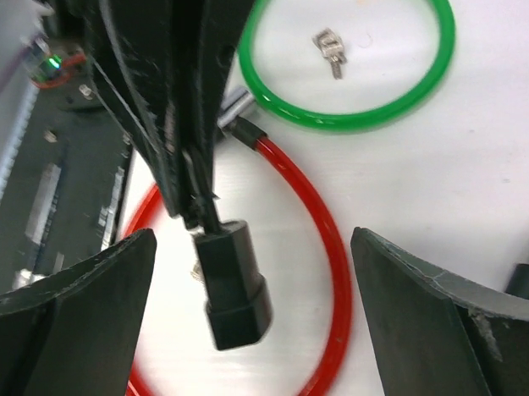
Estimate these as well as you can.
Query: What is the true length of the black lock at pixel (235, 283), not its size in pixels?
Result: 2 inches, roughly.
